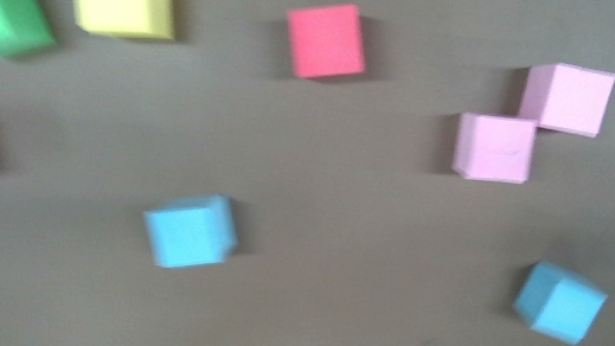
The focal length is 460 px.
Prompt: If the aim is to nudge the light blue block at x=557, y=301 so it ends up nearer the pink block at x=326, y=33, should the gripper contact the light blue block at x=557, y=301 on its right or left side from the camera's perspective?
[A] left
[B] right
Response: B

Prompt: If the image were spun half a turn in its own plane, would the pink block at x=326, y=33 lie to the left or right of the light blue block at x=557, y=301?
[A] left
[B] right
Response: B

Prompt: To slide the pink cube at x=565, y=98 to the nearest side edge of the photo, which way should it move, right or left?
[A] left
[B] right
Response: B

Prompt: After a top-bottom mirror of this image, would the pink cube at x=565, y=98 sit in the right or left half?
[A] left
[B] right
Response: B

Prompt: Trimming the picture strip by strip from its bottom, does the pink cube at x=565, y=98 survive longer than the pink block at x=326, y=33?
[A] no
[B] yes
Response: A

